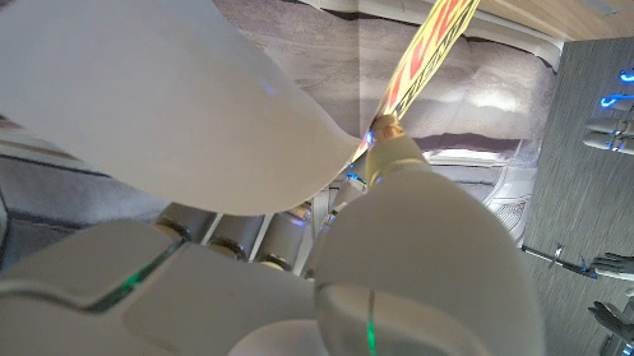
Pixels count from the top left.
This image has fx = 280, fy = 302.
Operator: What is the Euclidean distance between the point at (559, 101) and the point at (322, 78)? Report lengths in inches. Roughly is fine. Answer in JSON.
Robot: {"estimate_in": 74}
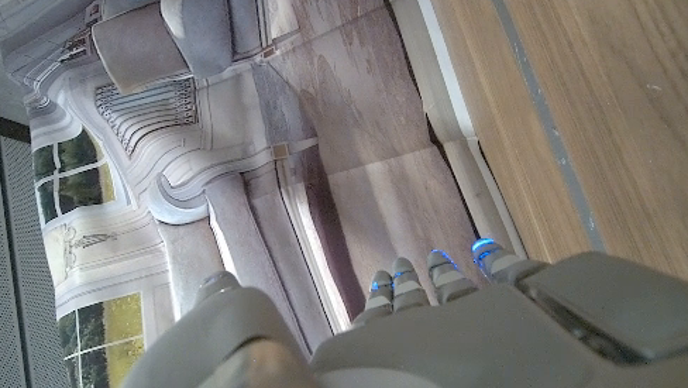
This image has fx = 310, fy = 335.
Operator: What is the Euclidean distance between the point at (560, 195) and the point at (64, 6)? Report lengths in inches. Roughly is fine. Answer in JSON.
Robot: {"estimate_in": 40}
